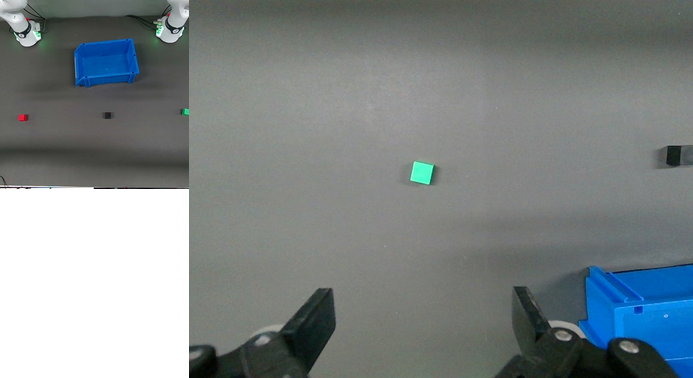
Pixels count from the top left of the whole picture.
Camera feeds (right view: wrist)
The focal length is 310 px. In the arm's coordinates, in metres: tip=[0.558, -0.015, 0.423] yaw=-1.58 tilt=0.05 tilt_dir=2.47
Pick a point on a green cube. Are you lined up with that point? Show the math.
Green cube: pixel (421, 172)
Spot straight below the gripper: (444, 196)
Error right in the picture: about -0.039 m
Error up in the picture: about 0.049 m
Picture right, in the arm's axes = (cos(yaw), sin(yaw)) = (cos(-1.58), sin(-1.58)) = (-0.009, -1.000)
Picture up, in the arm's axes = (-sin(yaw), cos(yaw)) = (1.000, -0.009)
Move = error right * picture right + error up * picture up = -0.039 * (-0.009, -1.000) + 0.049 * (1.000, -0.009) = (0.049, 0.039) m
New position = tip + move = (0.558, -0.015) + (0.049, 0.039) = (0.607, 0.024) m
Distance to move = sqrt(0.049^2 + 0.039^2) = 0.063 m
Lined up (within 0.02 m)? 0.063 >= 0.02, so no
